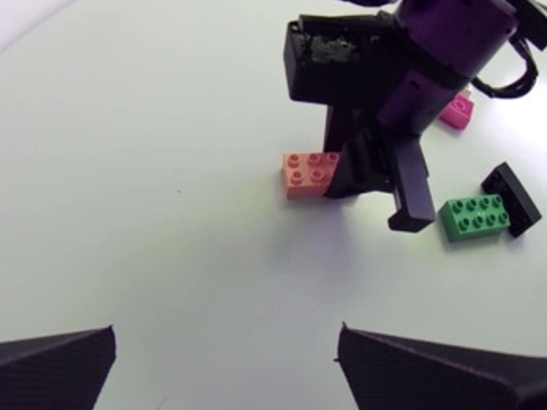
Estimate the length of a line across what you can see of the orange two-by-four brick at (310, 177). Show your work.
True span: about 3.6 cm
Opposite edges: (310, 152), (310, 197)
Span in pixels = 197 - 152 = 45 px
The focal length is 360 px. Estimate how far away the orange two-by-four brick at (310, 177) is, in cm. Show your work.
Distance = focal length * true span / span in pixels = 360 * 3.6 / 45 = 28.8 cm
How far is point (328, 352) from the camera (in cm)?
23.9
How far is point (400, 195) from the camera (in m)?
0.172
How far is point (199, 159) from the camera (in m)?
0.311
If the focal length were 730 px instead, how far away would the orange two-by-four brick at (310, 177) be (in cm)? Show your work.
Distance = focal length * true span / span in pixels = 730 * 3.6 / 45 = 58.4 cm
